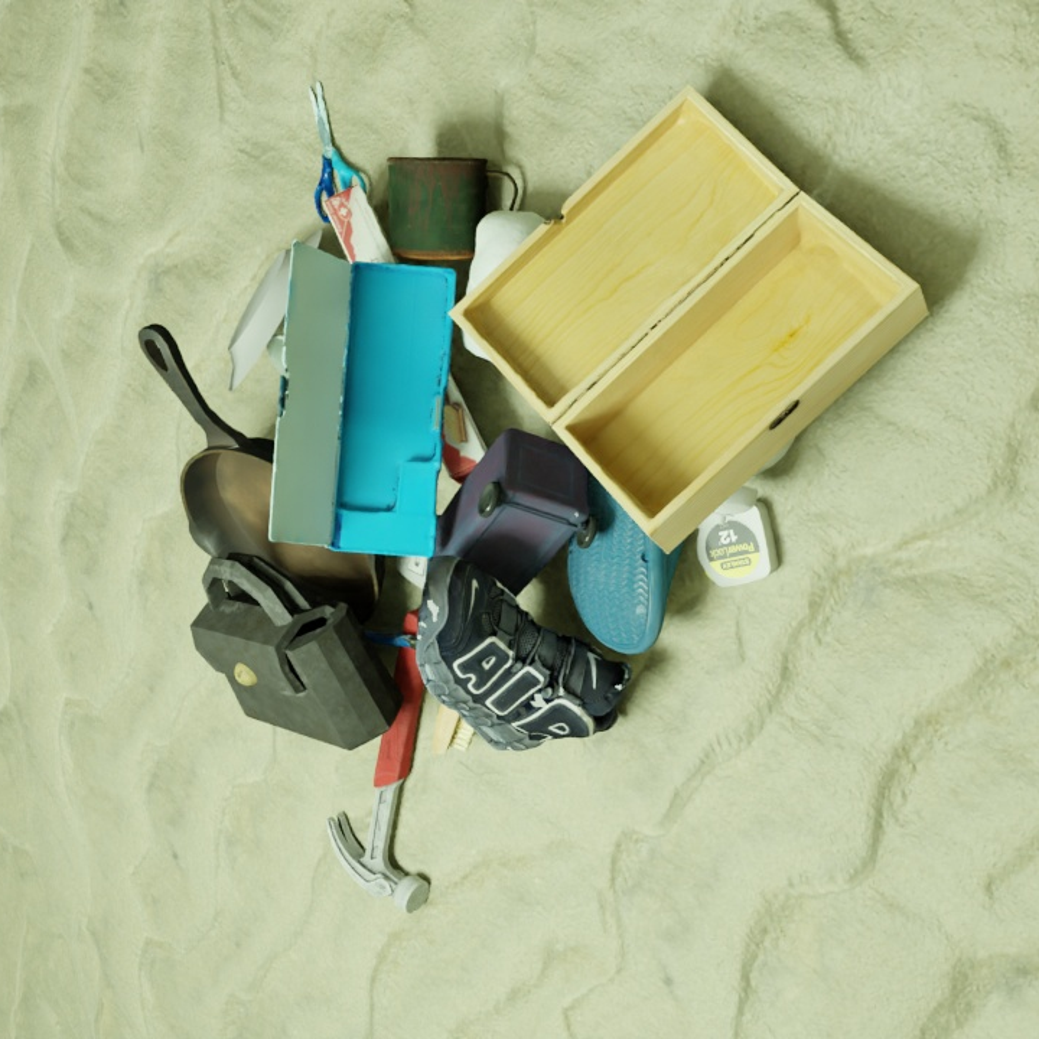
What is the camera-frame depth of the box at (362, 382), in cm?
109.6
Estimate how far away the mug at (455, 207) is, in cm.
112.6
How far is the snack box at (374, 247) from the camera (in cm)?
117.8
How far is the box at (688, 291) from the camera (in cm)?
96.3
